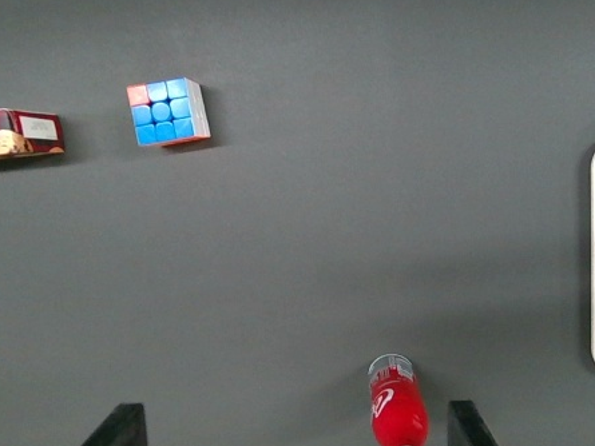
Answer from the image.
If columns are counted from the image's left edge, is the red bottle at (397,421)'s column number minus the colour cube at (169,111)'s positive or negative?
Positive
Would the centre of the photo get closer to the colour cube at (169,111) if the colour cube at (169,111) were nudged slightly leftward?
No
If the red bottle at (397,421) had to be moved to sit on the centre marker, should it go right or left?
Left
